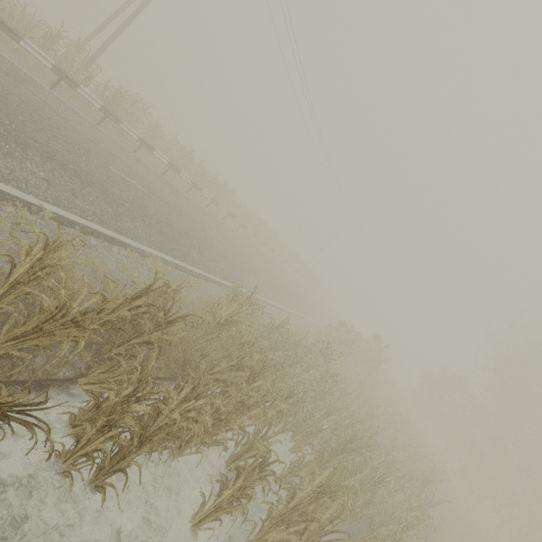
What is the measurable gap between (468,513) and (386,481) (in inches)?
941

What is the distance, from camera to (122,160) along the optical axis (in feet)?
38.7

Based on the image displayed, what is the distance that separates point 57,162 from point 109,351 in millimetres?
5349

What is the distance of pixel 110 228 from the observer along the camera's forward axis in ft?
25.7

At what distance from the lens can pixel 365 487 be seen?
8639 millimetres

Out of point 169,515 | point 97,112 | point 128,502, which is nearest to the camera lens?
point 128,502

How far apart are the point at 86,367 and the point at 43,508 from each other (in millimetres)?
1803

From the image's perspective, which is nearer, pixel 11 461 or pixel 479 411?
pixel 11 461

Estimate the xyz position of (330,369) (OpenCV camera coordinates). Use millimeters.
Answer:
(2330, 3886, 12545)

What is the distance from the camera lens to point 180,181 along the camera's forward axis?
1877cm

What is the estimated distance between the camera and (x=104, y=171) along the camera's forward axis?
31.6 feet

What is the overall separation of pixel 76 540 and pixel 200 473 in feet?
7.86

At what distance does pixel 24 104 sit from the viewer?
8087 millimetres

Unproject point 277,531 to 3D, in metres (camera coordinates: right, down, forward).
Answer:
(0.10, 4.17, 5.15)

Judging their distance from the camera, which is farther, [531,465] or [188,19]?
[188,19]

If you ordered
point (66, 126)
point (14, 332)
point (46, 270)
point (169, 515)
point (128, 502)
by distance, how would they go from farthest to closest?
point (66, 126), point (169, 515), point (128, 502), point (46, 270), point (14, 332)

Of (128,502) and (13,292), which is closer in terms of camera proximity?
(13,292)

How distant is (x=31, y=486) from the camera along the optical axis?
3757 millimetres

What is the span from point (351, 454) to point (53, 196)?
9.21m
